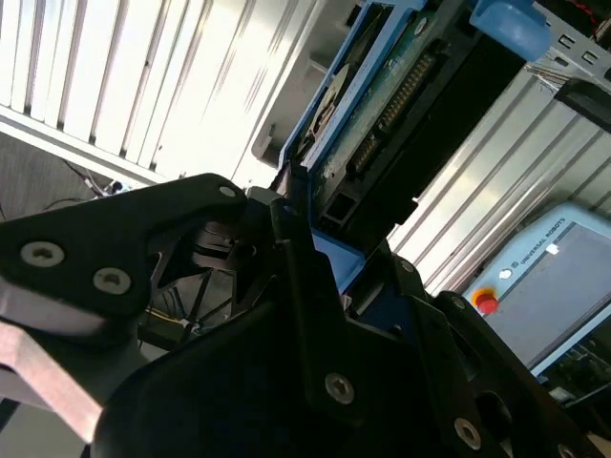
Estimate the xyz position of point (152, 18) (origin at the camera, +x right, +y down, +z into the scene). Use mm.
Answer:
(-165, -227, 408)

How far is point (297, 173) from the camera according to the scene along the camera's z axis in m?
0.152

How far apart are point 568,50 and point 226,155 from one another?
1.204 ft

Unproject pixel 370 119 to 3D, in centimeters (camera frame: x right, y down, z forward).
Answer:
(2.1, -3.4, 12.1)

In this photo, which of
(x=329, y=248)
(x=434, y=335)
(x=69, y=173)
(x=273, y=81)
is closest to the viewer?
(x=434, y=335)

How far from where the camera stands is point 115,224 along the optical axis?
0.261 ft

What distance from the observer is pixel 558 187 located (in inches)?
19.86

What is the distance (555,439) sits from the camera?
0.081m

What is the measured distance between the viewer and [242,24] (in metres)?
0.409

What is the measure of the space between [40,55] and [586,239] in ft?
2.383

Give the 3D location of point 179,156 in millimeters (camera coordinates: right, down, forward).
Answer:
(-163, -93, 493)

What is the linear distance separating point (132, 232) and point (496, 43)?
10.2cm

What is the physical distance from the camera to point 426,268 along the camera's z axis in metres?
0.581

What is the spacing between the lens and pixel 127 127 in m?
0.476

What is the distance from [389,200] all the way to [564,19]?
0.802ft

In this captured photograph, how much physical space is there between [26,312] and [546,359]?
76.5cm

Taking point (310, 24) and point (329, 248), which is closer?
point (329, 248)

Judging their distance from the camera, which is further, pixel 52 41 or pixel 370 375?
pixel 52 41

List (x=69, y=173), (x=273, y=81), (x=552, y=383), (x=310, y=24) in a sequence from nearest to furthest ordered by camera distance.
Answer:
1. (x=310, y=24)
2. (x=273, y=81)
3. (x=69, y=173)
4. (x=552, y=383)

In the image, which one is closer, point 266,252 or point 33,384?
point 33,384

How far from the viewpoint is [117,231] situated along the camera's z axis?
7.8 cm

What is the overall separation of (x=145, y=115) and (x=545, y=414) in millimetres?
490

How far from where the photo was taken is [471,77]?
4.07 inches
